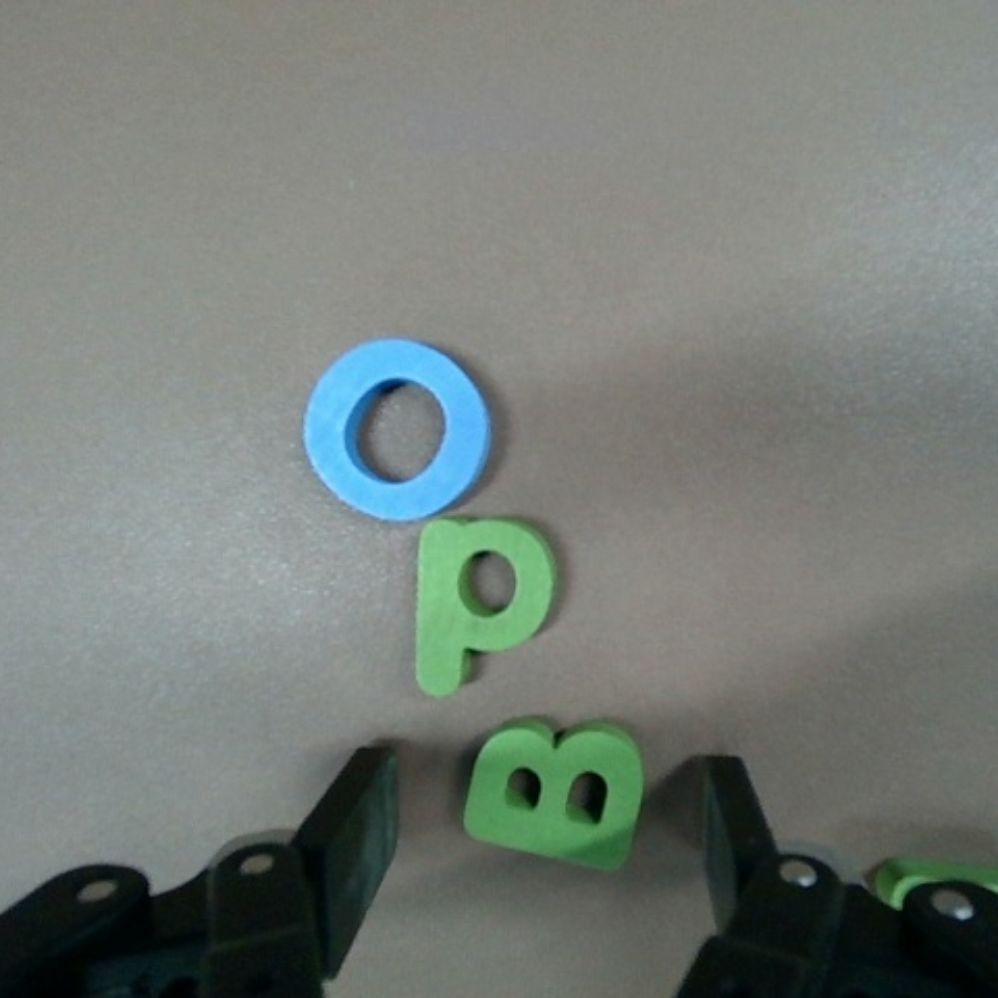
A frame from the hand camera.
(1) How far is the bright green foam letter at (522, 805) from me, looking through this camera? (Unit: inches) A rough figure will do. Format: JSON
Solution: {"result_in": 6}
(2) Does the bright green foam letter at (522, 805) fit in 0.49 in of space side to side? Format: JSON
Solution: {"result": false}
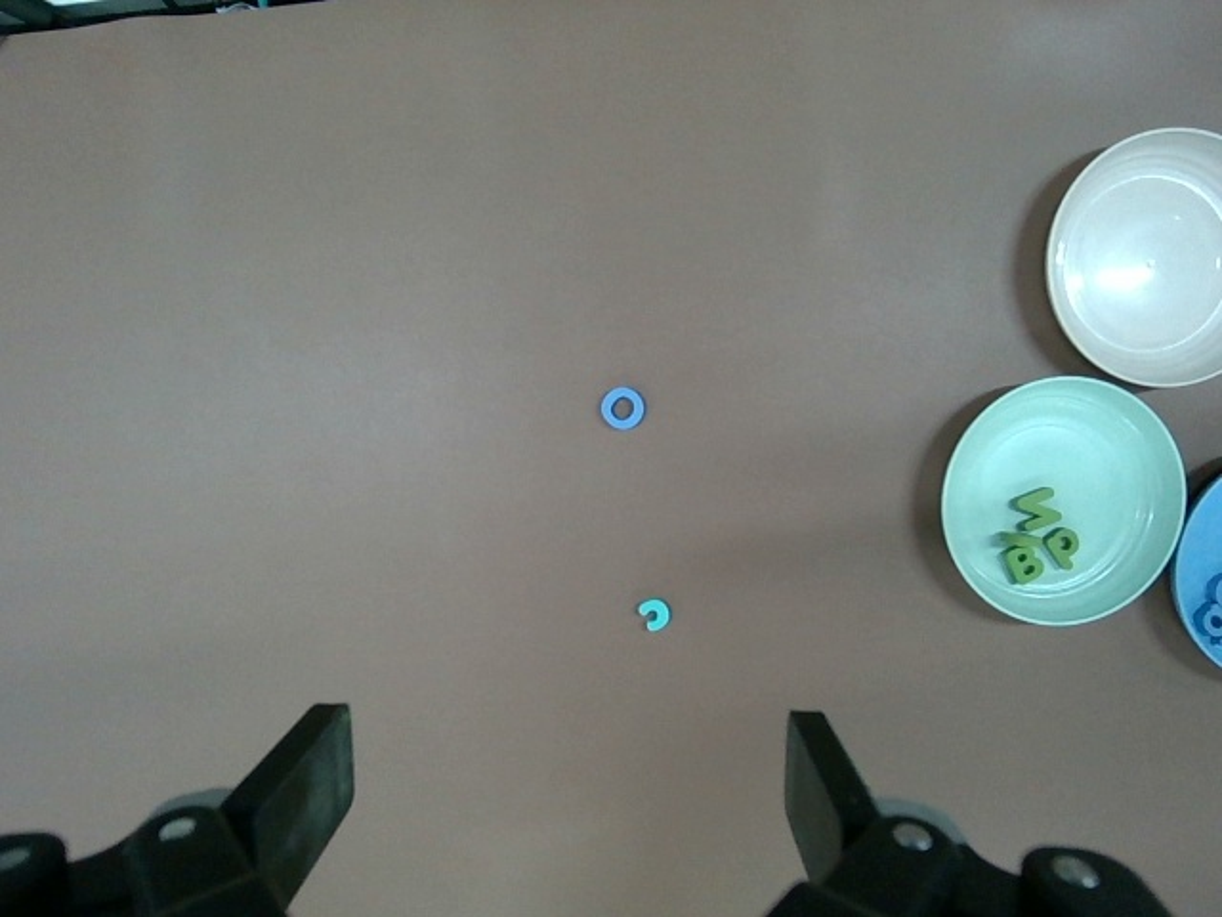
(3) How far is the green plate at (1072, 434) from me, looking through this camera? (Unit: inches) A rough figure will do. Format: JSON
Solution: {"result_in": 24}
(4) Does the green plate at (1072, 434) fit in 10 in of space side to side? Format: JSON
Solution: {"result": true}
